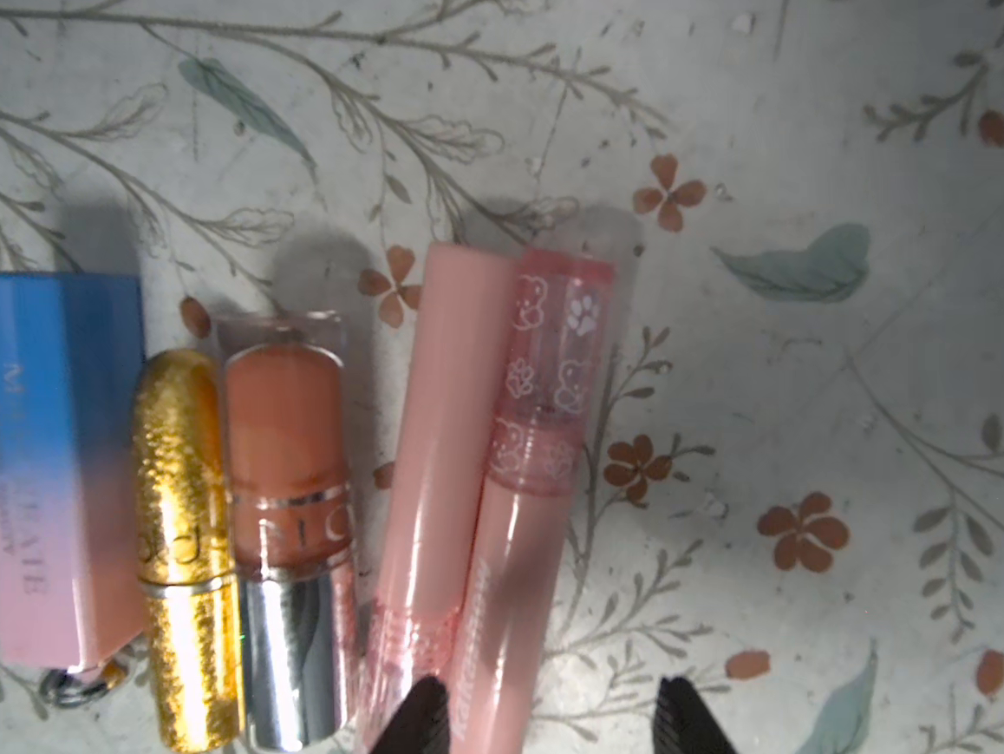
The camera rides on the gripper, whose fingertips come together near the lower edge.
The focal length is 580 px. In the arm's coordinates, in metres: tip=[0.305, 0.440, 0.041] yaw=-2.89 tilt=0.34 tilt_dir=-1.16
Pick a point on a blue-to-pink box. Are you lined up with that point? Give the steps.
Blue-to-pink box: at (48, 456)
Spot straight below the gripper: (573, 623)
Gap right in the picture ~ -0.092 m
Gap up in the picture ~ 0.036 m
Picture right, in the arm's axes = (cos(yaw), sin(yaw)) = (cos(-2.89), sin(-2.89)) = (-0.969, -0.249)
Picture up, in the arm's axes = (-sin(yaw), cos(yaw)) = (0.249, -0.969)
Move = gap right * picture right + gap up * picture up = -0.092 * (-0.969, -0.249) + 0.036 * (0.249, -0.969) = (0.098, -0.012) m
Target = tip + move = (0.305, 0.440) + (0.098, -0.012) = (0.403, 0.428) m
Length of the move = sqrt(0.098**2 + (-0.012)**2) = 0.099 m
Lined up (within 0.02 m)? 0.099 >= 0.02, so no
